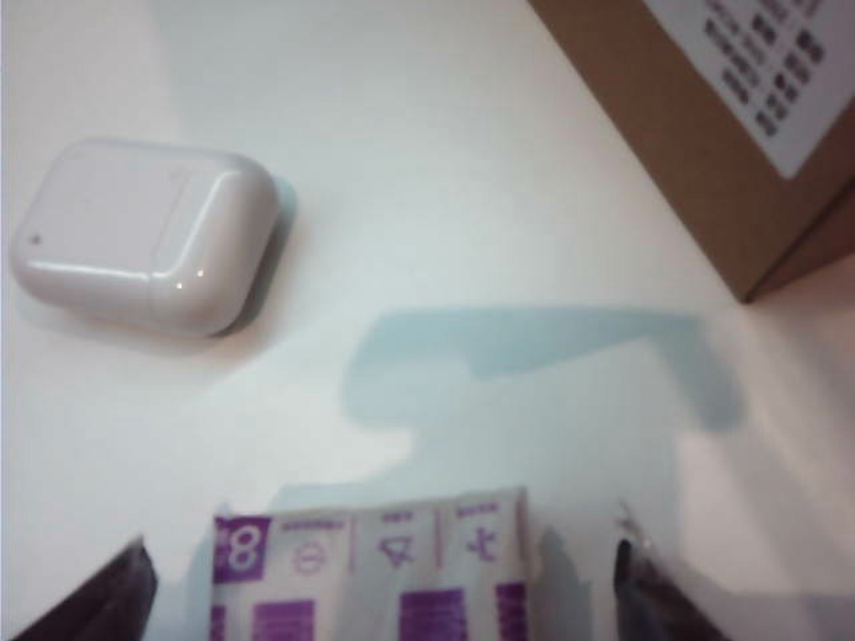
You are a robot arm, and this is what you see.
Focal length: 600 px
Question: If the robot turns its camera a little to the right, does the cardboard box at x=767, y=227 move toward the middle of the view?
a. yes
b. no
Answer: a.

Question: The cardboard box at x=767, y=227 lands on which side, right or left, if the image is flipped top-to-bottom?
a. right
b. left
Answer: a.

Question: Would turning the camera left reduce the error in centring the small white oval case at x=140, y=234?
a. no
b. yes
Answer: b.

